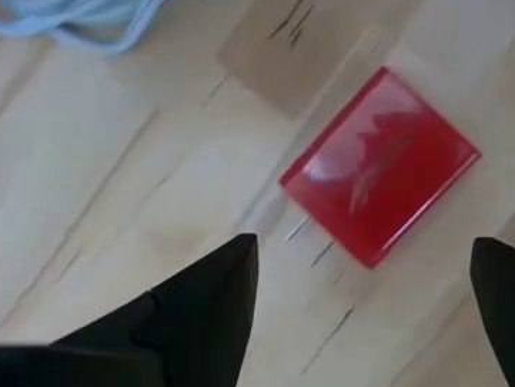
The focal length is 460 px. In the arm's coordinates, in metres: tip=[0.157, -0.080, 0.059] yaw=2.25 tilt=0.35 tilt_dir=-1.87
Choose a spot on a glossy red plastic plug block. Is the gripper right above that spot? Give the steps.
Glossy red plastic plug block: pixel (387, 157)
Where the gripper would land: (384, 216)
Offset right in the image ≈ 0.001 m
Offset up in the image ≈ 0.021 m
Image right, in the arm's axes = (cos(yaw), sin(yaw)) = (cos(2.25), sin(2.25)) = (-0.628, 0.778)
Image up, in the arm's axes = (-sin(yaw), cos(yaw)) = (-0.778, -0.628)
Move = offset right * image right + offset up * image up = 0.001 * (-0.628, 0.778) + 0.021 * (-0.778, -0.628) = (-0.017, -0.012) m
Goal = tip + move = (0.157, -0.080) + (-0.017, -0.012) = (0.140, -0.092) m
Length of the move = sqrt((-0.017)^2 + (-0.012)^2) = 0.021 m
Lined up (within 0.02 m)? 0.021 >= 0.02, so no
